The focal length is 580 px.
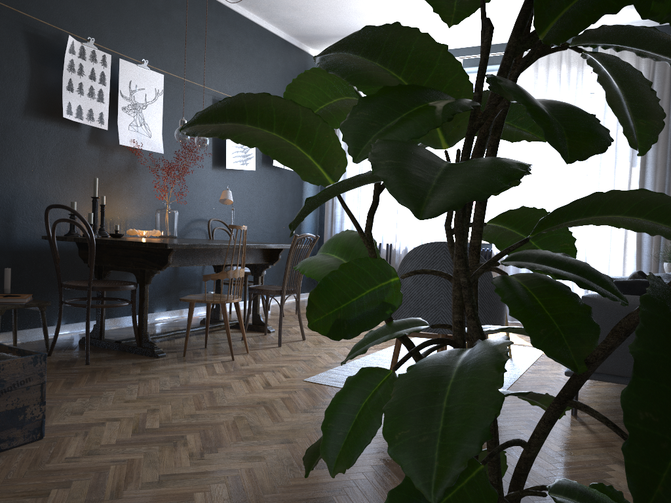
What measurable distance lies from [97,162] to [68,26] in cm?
95

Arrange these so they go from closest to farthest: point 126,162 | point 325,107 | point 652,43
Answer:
point 652,43 < point 325,107 < point 126,162

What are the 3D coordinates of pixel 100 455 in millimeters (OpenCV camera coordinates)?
(-832, 690, 2057)

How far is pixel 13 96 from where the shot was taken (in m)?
3.77

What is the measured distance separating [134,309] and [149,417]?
1325 mm

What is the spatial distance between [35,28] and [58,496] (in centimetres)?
332

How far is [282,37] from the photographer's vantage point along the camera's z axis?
20.9 feet

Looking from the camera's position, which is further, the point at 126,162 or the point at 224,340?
the point at 126,162

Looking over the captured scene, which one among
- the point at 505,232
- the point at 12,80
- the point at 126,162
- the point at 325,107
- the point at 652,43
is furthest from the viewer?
the point at 126,162

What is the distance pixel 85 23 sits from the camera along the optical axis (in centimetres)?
420

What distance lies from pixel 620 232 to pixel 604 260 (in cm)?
30

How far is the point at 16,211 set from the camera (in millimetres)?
3830

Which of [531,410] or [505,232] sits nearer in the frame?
[505,232]

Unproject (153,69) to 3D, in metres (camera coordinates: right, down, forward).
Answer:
(-1.50, -1.58, 4.79)

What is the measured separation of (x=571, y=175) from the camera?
5.70 meters

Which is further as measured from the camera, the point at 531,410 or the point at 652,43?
the point at 531,410

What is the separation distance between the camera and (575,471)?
2.11 meters

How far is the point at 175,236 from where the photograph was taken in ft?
15.4

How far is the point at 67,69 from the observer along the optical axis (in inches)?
157

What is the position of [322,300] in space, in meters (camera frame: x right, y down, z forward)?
(-0.02, 0.05, 0.74)

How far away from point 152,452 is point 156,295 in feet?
9.94

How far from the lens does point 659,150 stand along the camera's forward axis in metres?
5.38

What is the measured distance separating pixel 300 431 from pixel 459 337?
1801mm
